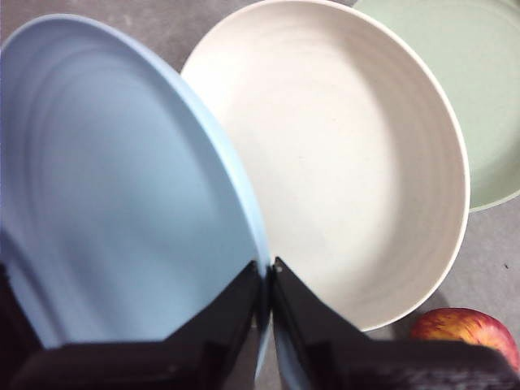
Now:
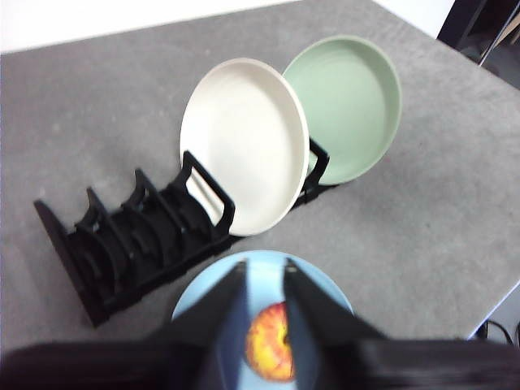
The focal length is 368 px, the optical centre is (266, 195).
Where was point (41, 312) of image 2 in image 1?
out of view
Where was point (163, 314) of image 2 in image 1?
out of view
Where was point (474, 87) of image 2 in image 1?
out of view
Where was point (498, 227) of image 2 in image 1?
out of view
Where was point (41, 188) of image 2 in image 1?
out of view
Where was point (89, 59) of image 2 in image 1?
out of view
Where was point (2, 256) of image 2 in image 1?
out of view
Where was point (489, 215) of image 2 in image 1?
out of view
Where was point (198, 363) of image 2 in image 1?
on the gripper
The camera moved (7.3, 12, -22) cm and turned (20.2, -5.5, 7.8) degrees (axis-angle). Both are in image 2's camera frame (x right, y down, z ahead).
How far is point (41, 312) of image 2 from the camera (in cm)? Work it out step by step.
Same point in image 1: out of view, so can't triangulate
Depth by eye ≈ 38.3 cm
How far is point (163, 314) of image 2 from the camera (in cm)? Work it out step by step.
Same point in image 1: out of view, so can't triangulate
Depth by eye ≈ 40.1 cm
